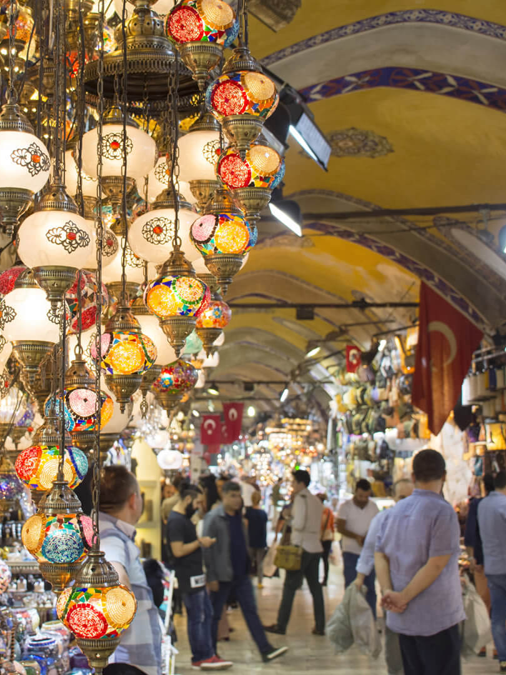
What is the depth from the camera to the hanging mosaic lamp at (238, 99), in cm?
181.9
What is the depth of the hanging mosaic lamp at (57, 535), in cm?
151.0
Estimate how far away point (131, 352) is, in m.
1.84
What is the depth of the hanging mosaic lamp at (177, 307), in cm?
184.8
